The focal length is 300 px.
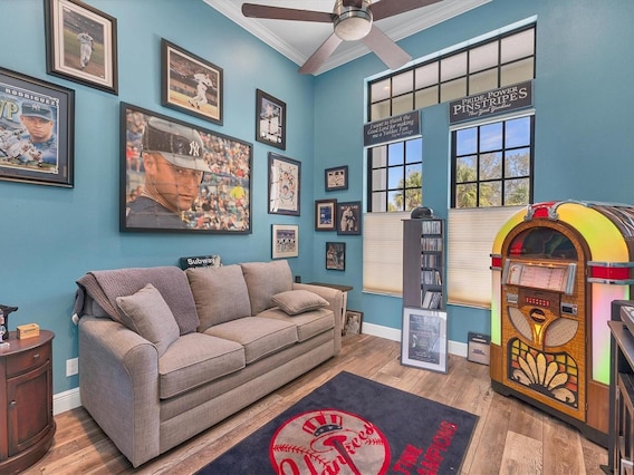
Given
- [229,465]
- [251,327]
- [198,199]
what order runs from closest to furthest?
[229,465] < [251,327] < [198,199]

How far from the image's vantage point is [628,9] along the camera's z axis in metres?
2.50

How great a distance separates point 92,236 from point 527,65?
4224 mm

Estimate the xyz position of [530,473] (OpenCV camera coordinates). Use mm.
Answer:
(1146, 1273, 1665)

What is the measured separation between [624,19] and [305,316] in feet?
11.8

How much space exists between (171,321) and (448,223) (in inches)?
114

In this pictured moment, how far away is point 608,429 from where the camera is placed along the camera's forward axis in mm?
1770

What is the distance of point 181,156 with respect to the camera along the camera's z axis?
2.75 m

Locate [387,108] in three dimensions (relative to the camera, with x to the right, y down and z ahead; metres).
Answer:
(0.90, -1.65, 3.87)

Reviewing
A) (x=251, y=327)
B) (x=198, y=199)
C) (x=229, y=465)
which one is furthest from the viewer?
(x=198, y=199)

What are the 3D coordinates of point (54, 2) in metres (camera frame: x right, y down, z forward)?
(-1.83, -1.64, 1.98)

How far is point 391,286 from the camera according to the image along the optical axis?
12.5ft

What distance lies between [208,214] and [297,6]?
94.9 inches

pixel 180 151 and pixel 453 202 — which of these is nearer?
pixel 180 151

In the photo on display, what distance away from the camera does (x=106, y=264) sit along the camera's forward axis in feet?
7.54

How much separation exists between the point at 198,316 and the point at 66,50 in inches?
86.7

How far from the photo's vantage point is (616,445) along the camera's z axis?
1.43 metres

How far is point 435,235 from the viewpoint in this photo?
3.04 metres

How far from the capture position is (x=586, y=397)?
199 cm

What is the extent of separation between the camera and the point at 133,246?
2.46 meters

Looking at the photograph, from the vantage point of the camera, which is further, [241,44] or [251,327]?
[241,44]

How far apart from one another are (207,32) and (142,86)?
1.02 m
